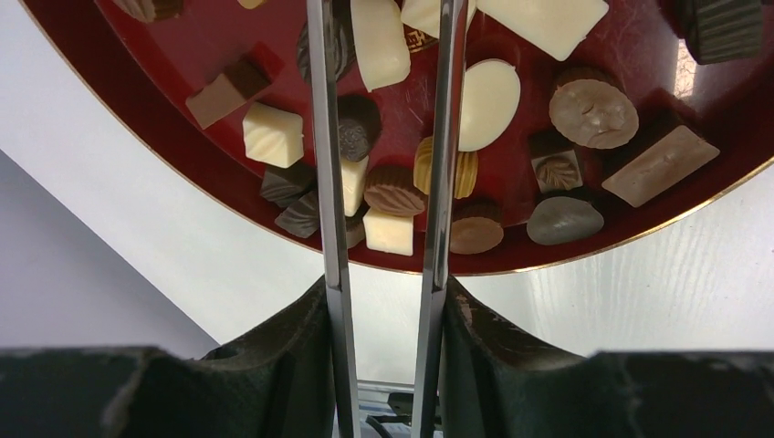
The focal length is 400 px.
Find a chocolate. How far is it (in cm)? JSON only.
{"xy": [240, 82], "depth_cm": 17.4}
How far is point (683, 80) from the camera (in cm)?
14.1
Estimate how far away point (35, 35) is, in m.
0.205
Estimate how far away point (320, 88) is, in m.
0.094
